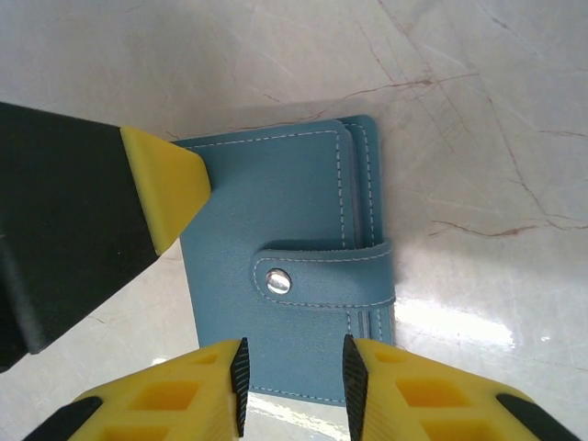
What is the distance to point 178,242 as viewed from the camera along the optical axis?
0.533 ft

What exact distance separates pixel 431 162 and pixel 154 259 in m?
0.090

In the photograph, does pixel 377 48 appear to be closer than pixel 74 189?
No

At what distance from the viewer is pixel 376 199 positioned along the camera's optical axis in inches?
4.63

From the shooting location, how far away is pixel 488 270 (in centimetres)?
11.8

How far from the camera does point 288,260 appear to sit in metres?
0.124

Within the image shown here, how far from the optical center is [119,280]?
91mm

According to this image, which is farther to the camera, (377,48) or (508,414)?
(377,48)

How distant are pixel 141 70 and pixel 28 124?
0.080 metres

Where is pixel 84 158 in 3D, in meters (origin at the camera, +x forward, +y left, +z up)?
(0.085, 0.049, 0.015)

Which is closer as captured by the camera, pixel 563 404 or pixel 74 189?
pixel 74 189

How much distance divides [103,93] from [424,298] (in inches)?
6.20

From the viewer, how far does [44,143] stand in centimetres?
8.0

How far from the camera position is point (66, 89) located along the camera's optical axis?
164 mm

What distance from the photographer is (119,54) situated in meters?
0.149

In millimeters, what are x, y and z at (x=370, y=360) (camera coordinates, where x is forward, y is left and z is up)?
(75, -17, -29)

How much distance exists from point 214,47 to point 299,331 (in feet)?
0.360

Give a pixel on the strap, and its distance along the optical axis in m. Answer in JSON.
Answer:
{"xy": [322, 271], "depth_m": 0.120}
